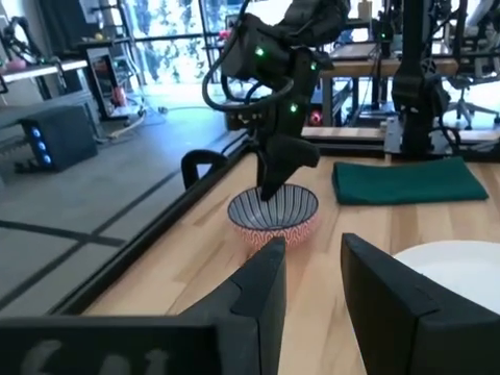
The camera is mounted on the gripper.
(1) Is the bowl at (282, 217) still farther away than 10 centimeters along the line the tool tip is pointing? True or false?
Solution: true
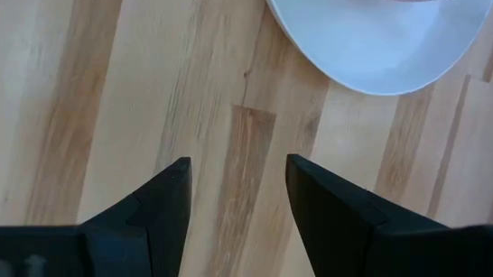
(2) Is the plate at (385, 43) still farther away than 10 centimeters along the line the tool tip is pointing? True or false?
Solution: true
